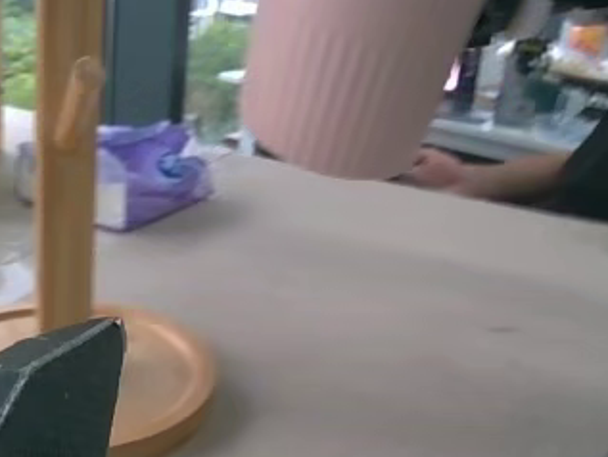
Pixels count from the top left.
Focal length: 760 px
The camera depth at the raised mug at (367, 8) is 265 millimetres.
The real-world distance between the pole at (71, 83) and the raised mug at (367, 8) is approximately 105 millimetres.
The camera depth at the surface at (307, 354) is 383 millimetres.
Measured from the camera, the pole at (71, 83) is 268 millimetres away.
Between the surface at (307, 402) and the surface at (298, 106), the one that comes first in depth is the surface at (298, 106).
The distance from the camera to the surface at (79, 242) comes out to 311 millimetres.
The distance from the surface at (114, 223) to the surface at (307, 402) is 249 millimetres.
The camera sees the surface at (114, 223) at a depth of 532 millimetres.
